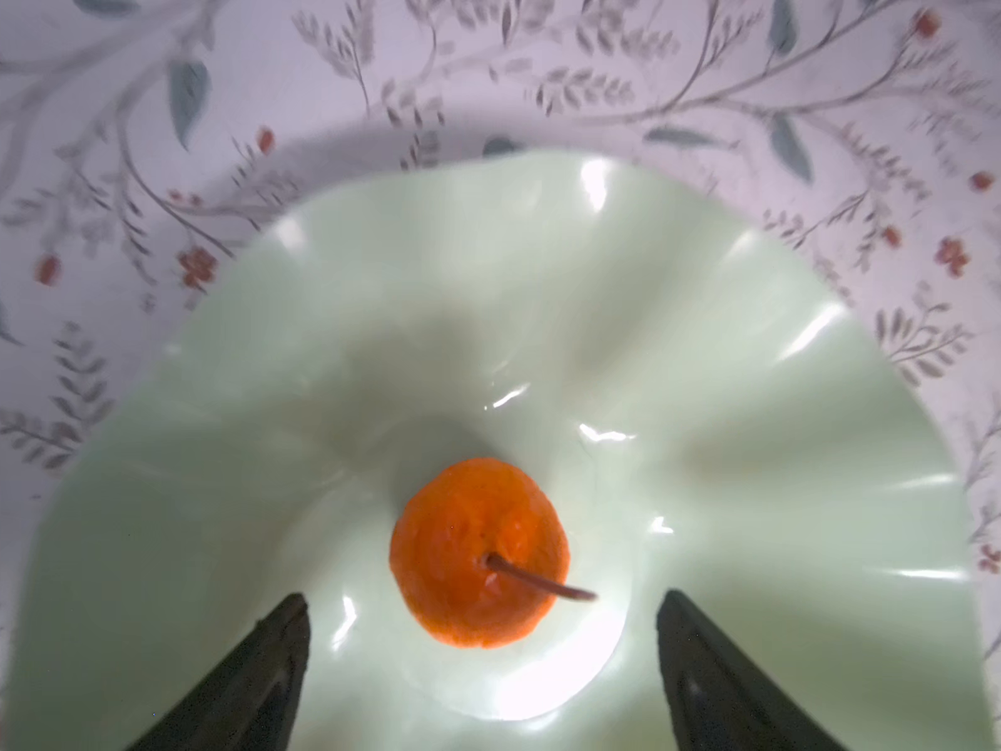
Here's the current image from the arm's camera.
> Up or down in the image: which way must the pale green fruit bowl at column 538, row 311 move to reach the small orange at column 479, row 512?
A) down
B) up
A)
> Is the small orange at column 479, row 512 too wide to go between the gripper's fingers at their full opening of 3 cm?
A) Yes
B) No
A)
